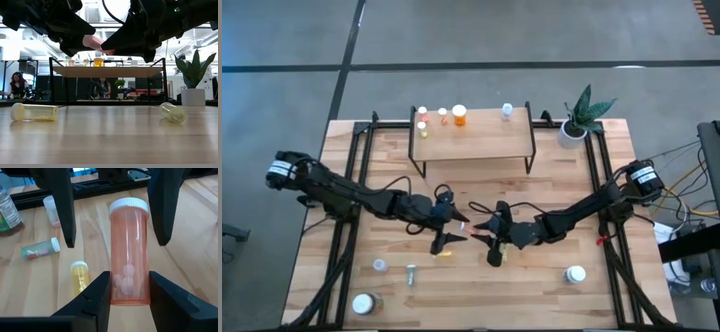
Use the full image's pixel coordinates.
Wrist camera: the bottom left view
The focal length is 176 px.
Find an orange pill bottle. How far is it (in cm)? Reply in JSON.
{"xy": [129, 265], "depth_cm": 9.2}
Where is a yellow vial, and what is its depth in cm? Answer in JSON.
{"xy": [79, 275], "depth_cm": 26.0}
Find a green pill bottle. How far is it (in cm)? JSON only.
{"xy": [40, 249], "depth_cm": 31.3}
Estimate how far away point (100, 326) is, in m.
0.06
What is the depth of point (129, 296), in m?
0.09
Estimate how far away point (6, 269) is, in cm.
30.2
